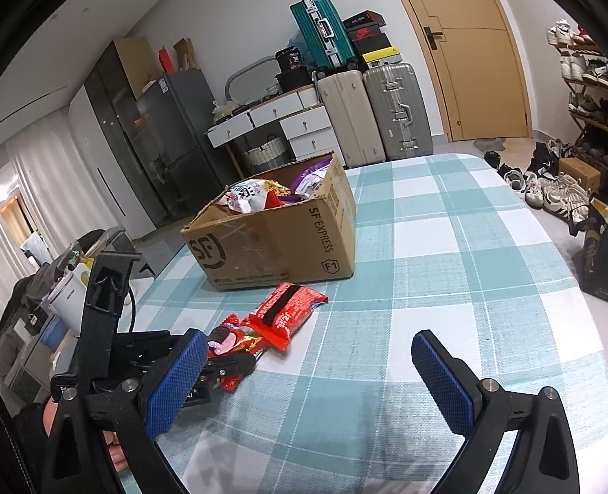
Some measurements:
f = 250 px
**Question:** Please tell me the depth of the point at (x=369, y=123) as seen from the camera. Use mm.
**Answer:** 1509 millimetres

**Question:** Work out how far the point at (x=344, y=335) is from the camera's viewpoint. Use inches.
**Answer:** 8.4 inches

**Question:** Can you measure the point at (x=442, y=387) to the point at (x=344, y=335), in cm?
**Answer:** 14.5 centimetres

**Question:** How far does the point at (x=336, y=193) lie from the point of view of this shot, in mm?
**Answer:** 269 millimetres

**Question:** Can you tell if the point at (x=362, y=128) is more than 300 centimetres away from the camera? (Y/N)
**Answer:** N

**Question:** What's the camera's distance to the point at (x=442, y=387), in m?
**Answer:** 0.072 metres

